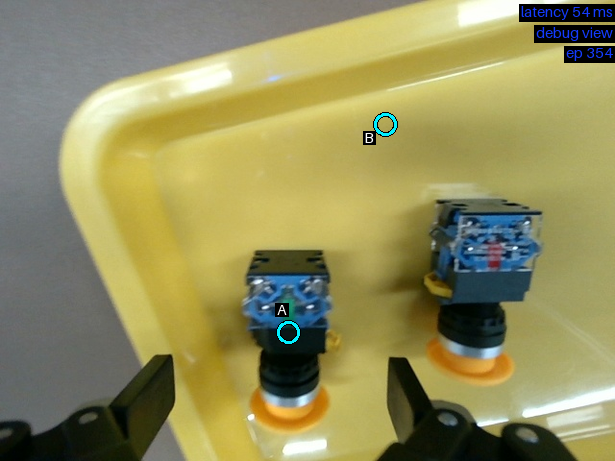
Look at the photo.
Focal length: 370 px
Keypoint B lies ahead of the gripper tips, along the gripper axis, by 0.9 centimetres.
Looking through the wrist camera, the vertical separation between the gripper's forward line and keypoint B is 10.6 centimetres up.
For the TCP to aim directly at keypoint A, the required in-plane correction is 0.2 centimetres to the right and 1.8 centimetres up.
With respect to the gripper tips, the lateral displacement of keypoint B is 4.4 centimetres to the right.
